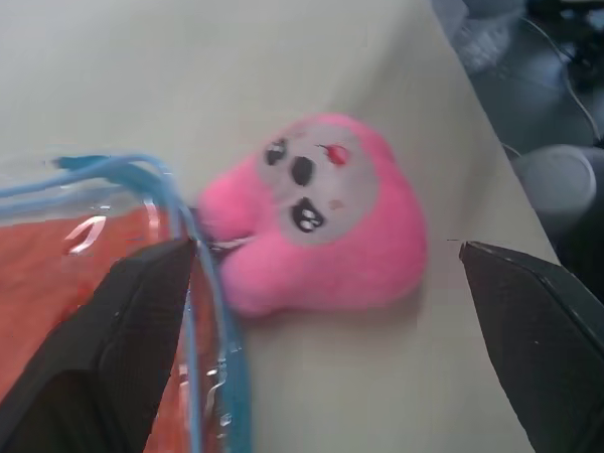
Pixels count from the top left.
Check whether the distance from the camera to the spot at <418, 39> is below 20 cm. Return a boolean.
False
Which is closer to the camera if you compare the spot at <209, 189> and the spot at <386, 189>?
spot at <386, 189>
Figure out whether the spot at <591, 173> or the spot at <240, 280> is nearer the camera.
spot at <240, 280>
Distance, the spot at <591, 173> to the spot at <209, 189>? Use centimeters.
35.7
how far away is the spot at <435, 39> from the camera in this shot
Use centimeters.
27.5
